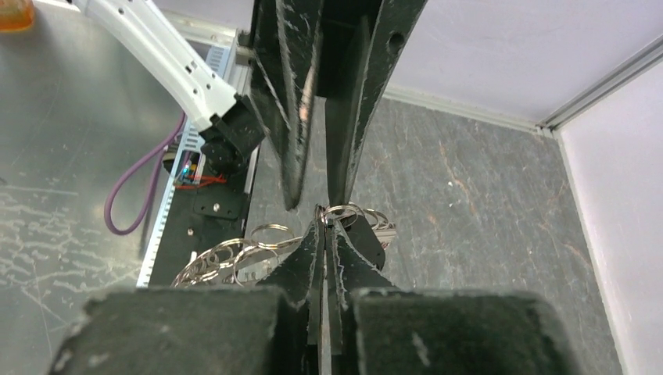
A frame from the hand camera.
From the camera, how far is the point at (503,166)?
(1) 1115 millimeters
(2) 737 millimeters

2

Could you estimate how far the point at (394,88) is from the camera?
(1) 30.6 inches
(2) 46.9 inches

1

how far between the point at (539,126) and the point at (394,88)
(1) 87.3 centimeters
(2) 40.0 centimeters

2

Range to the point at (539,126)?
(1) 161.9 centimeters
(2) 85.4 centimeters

2

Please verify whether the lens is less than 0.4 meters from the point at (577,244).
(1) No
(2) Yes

1

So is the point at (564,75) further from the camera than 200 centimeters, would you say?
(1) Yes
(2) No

2

